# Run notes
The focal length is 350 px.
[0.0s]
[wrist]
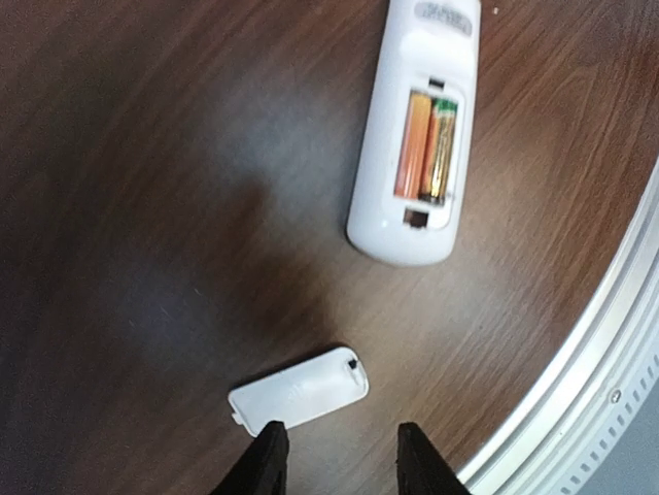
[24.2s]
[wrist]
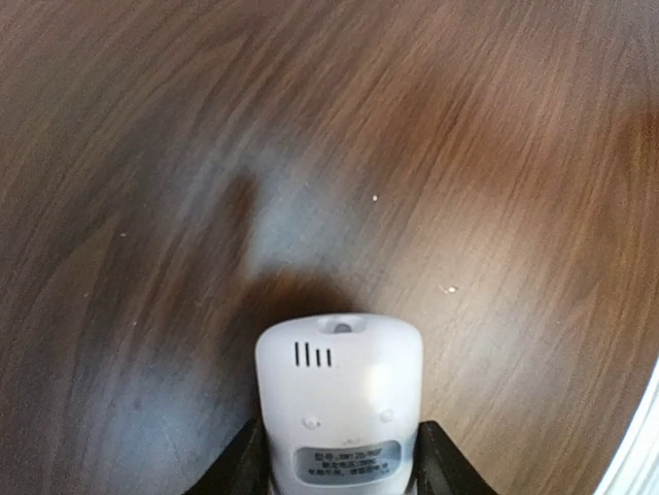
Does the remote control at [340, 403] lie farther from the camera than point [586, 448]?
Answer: No.
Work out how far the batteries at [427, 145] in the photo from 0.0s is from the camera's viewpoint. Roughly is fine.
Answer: 13 cm.
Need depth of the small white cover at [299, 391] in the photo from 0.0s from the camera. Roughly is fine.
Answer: 14 cm.
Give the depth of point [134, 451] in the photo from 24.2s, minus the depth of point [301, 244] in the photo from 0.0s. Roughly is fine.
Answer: -4 cm.
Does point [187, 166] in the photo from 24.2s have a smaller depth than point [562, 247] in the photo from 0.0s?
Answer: Yes.
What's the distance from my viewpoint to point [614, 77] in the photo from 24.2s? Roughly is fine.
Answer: 15 cm.
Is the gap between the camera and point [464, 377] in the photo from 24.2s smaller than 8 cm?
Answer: No.
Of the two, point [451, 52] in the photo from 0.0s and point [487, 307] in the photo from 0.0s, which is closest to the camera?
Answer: Point [451, 52] in the photo from 0.0s.
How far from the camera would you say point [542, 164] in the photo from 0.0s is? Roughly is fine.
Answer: 16 cm.
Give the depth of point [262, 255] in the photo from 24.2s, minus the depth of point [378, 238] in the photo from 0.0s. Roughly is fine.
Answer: -2 cm.
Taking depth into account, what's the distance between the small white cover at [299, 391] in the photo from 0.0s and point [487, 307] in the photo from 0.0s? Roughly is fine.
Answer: 10 cm.
